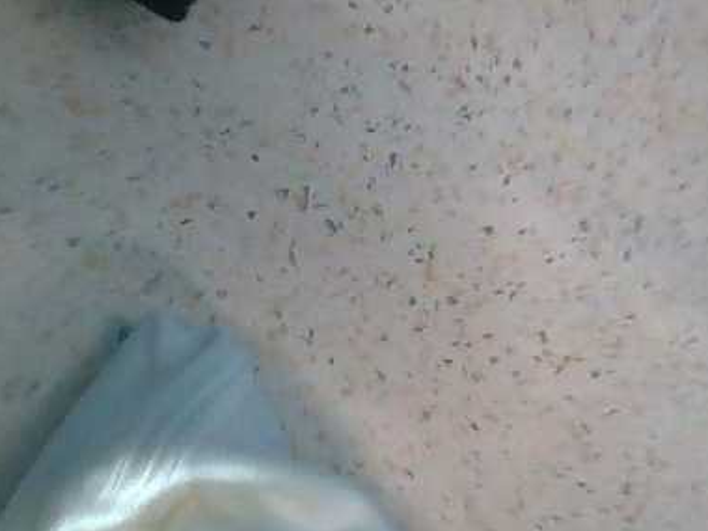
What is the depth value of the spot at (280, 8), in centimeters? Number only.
17.0
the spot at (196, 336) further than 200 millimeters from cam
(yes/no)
no
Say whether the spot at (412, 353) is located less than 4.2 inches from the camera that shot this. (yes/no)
no
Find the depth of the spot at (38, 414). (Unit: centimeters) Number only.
13.0
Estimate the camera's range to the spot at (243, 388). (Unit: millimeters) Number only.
148
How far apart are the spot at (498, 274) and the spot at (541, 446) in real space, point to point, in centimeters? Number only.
5.1
